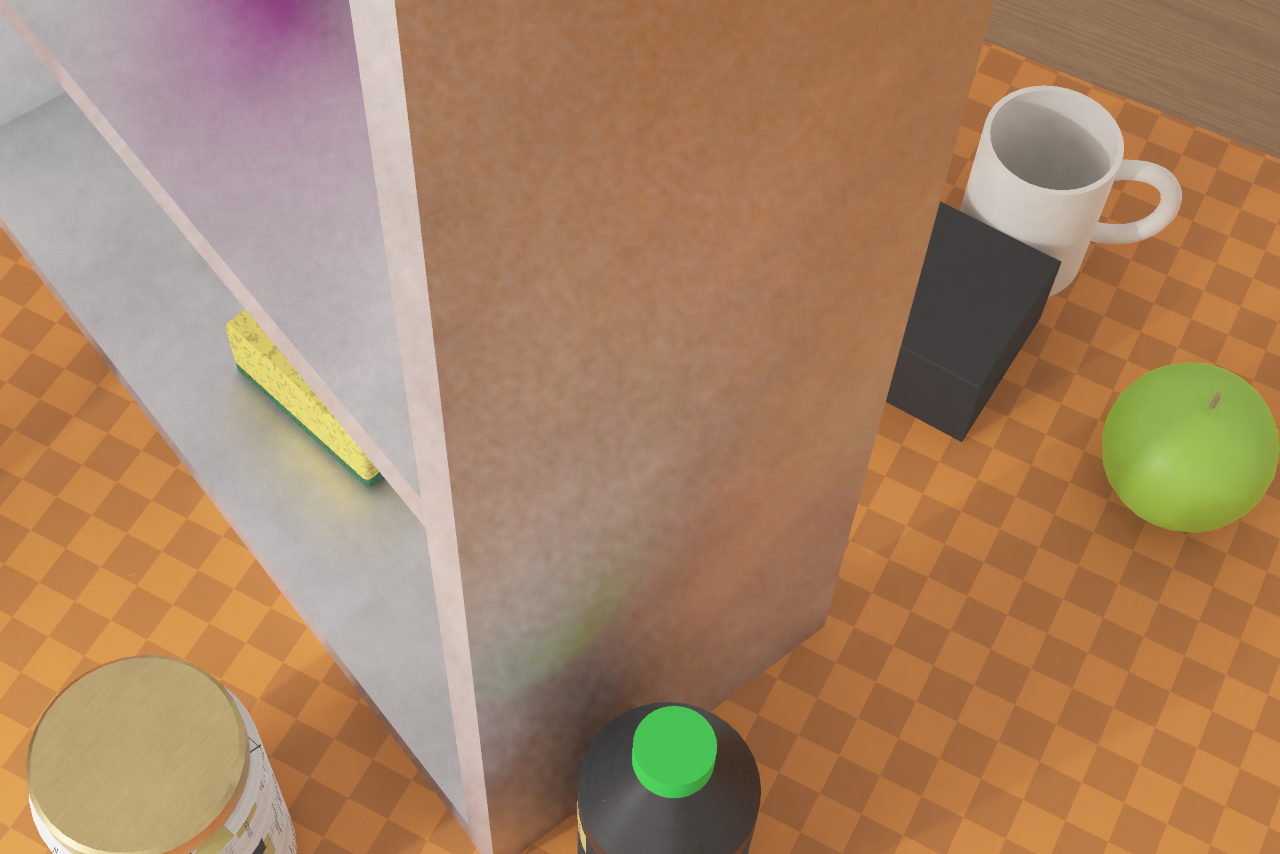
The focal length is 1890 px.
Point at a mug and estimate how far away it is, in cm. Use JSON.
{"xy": [1059, 158], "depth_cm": 94.7}
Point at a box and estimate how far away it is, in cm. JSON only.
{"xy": [967, 320], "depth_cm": 88.4}
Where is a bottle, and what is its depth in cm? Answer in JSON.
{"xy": [667, 785], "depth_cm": 66.6}
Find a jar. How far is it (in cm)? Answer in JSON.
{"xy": [153, 766], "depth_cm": 68.0}
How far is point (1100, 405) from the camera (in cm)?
92.1
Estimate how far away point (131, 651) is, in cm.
84.0
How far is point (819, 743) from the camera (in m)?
0.827
